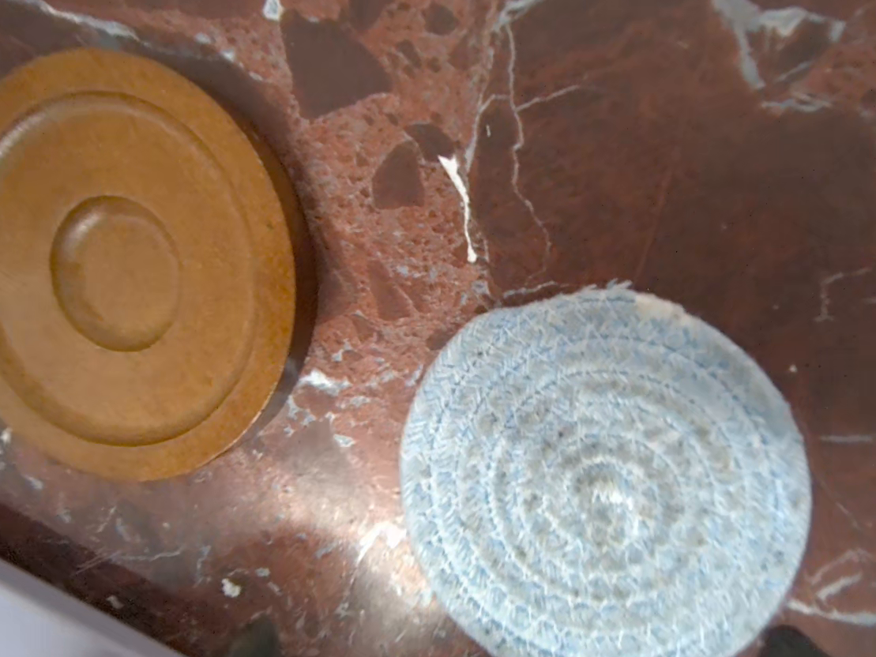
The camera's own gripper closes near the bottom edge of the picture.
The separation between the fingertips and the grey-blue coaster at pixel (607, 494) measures 5.7 centimetres.
